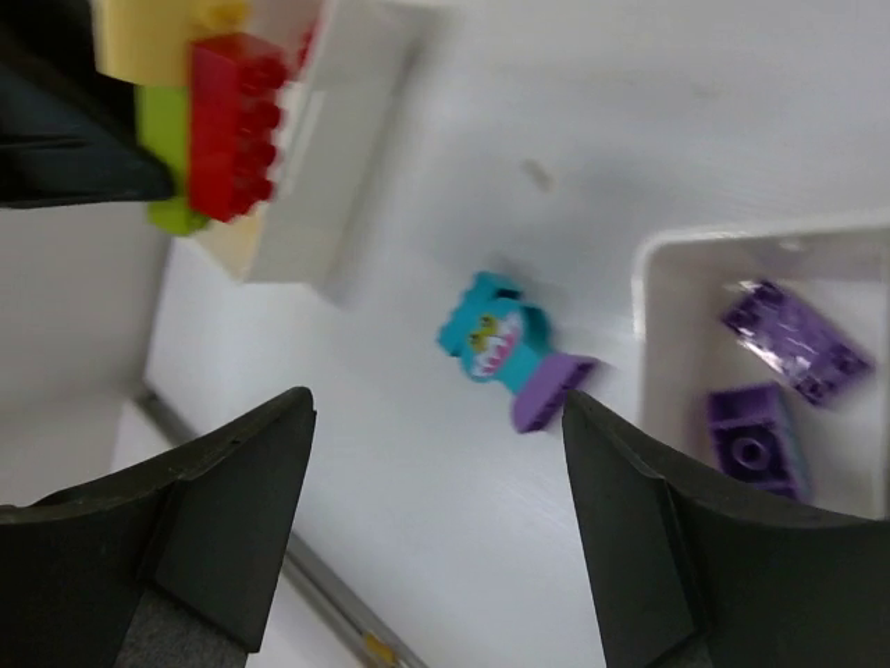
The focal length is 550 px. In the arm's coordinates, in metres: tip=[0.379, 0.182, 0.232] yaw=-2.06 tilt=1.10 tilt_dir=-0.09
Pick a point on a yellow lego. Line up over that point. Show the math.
Yellow lego: pixel (143, 35)
Going straight down, the gripper lands at: (673, 389)
Gap right in the image ≈ -0.092 m
Gap up in the image ≈ 0.119 m
Image right, in the arm's axes = (cos(yaw), sin(yaw)) = (cos(-2.06), sin(-2.06)) = (-0.470, -0.883)
Image up, in the arm's axes = (-sin(yaw), cos(yaw)) = (0.883, -0.470)
Move = gap right * image right + gap up * image up = -0.092 * (-0.470, -0.883) + 0.119 * (0.883, -0.470) = (0.148, 0.025) m
Goal = tip + move = (0.379, 0.182) + (0.148, 0.025) = (0.527, 0.207) m
Distance to move = sqrt(0.148^2 + 0.025^2) = 0.150 m
Lined up before the move (within 0.02 m)? 0.150 >= 0.02, so no
